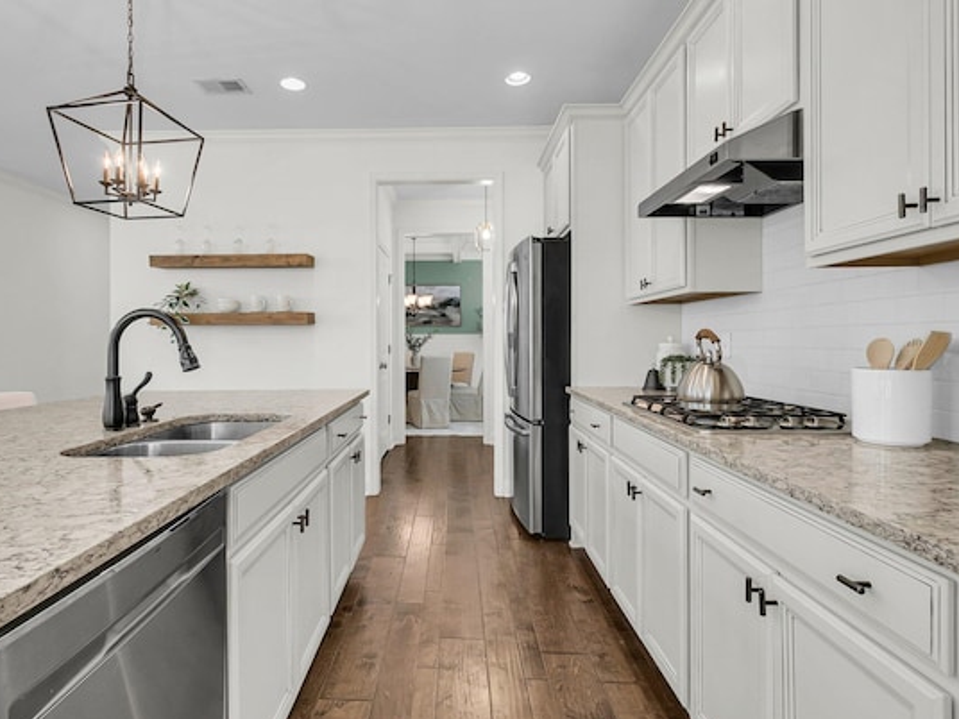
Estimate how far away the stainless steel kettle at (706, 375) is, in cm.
215.6
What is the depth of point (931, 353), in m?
1.50
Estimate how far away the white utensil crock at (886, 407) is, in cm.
149.1
